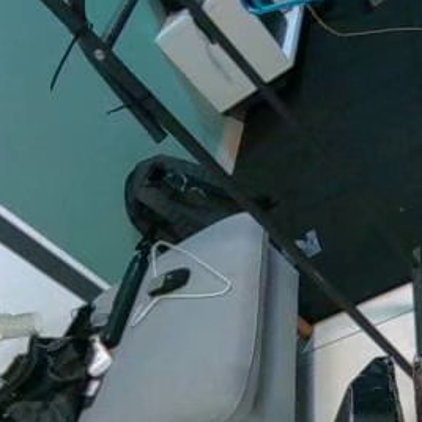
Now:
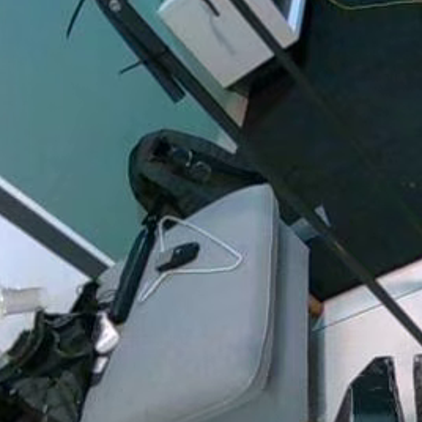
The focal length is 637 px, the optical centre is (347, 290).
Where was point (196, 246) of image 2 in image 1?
[186, 271]
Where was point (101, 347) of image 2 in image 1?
[94, 370]
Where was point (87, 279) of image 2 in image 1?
[82, 303]
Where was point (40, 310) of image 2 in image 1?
[34, 335]
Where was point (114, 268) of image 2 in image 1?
[108, 292]
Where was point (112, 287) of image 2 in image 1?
[106, 311]
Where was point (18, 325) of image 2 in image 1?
[12, 349]
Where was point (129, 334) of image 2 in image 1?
[121, 358]
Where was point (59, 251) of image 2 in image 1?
[54, 275]
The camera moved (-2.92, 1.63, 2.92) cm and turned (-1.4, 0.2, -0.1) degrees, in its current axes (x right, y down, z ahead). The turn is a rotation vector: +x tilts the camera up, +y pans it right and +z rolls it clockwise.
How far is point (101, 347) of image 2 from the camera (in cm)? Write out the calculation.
Same point in image 1: (94, 370)
Lens distortion: small
With the camera's turn undone = (94, 370) rotated by (1.4, -0.2, 0.1) degrees = (92, 354)
Shift in x = 92 - 101 = -9 px, too small to triangulate
Depth ≈ 118.5 cm
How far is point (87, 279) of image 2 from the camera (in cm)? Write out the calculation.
Same point in image 1: (82, 303)
Lens distortion: small
With the camera's turn undone = (82, 303) rotated by (1.4, -0.2, 0.1) degrees = (79, 287)
Shift in x = 79 - 87 = -8 px, too small to triangulate
Depth ≈ 142.8 cm
